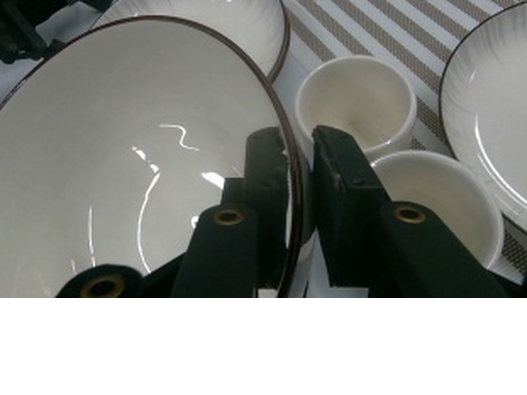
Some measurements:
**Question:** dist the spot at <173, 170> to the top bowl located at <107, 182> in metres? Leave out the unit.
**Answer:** 0.031

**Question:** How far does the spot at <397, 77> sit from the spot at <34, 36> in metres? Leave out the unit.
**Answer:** 0.300

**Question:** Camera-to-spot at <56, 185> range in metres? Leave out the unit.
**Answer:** 0.162

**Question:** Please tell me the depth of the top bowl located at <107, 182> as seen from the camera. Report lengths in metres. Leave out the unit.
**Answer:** 0.172

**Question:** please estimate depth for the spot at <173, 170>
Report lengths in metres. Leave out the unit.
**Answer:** 0.174

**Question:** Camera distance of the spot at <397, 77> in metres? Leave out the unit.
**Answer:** 0.190

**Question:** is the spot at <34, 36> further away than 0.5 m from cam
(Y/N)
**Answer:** N

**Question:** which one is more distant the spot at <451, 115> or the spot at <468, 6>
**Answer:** spot at <468, 6>

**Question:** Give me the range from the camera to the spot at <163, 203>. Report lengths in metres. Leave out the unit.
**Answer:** 0.173

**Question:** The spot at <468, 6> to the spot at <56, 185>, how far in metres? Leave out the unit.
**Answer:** 0.308

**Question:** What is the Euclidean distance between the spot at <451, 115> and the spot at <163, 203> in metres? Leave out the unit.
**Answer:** 0.175

